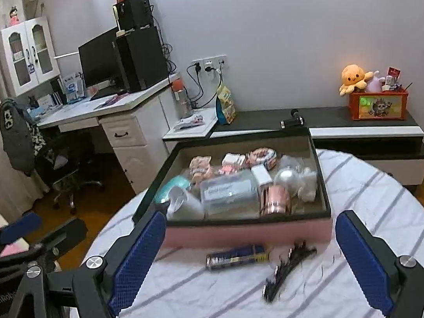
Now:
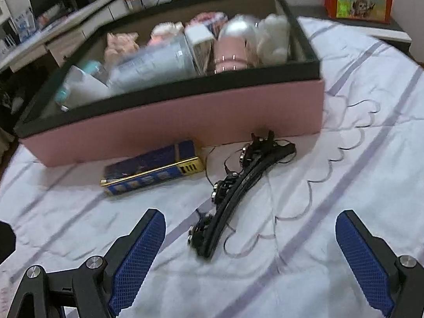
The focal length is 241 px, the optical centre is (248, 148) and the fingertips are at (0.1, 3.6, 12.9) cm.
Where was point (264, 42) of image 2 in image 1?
[302, 189]
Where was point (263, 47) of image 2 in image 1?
[301, 191]
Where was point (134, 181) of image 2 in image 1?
[227, 263]
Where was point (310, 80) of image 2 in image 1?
[325, 218]
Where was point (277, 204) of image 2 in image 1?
[305, 277]
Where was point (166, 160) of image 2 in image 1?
[247, 254]
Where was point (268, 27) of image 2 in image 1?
[305, 178]
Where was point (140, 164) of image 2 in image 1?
[231, 255]
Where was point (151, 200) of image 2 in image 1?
[237, 274]
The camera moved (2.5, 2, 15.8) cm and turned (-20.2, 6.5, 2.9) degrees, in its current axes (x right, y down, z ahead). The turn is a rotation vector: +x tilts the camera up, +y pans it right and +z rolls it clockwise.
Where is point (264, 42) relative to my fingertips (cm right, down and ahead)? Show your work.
Match in image 1: (302, 189)
Lens distortion: too large to triangulate
Depth by eye ≈ 19.2 cm
Right of the camera ≈ 1.3 cm
Down from the camera ≈ -9.1 cm
Offset = (right, down, depth) − fingertips = (1.3, -9.1, 19.2) − (0.1, 3.6, 12.9) = (1.2, -12.7, 6.3) cm
Between the fingers? no
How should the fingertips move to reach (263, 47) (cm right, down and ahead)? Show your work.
Match in image 1: (301, 191)
Lens distortion: too large to triangulate
Depth by eye ≈ 19.4 cm
Right of the camera ≈ 1.3 cm
Down from the camera ≈ -8.7 cm
Offset = (right, down, depth) − fingertips = (1.3, -8.7, 19.4) − (0.1, 3.6, 12.9) = (1.2, -12.3, 6.5) cm
Between the fingers? no
